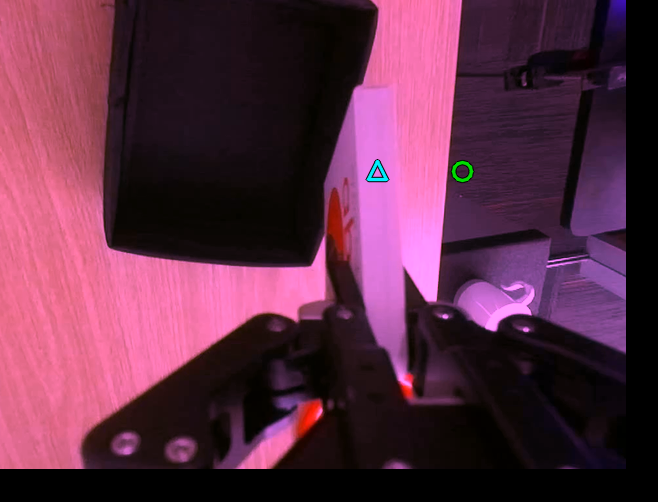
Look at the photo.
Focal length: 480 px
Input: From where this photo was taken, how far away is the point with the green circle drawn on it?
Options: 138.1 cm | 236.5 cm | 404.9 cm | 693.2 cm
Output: 138.1 cm
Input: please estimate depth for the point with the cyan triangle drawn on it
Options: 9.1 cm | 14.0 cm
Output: 14.0 cm
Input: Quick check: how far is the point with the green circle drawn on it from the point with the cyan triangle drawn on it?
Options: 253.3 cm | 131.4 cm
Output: 131.4 cm
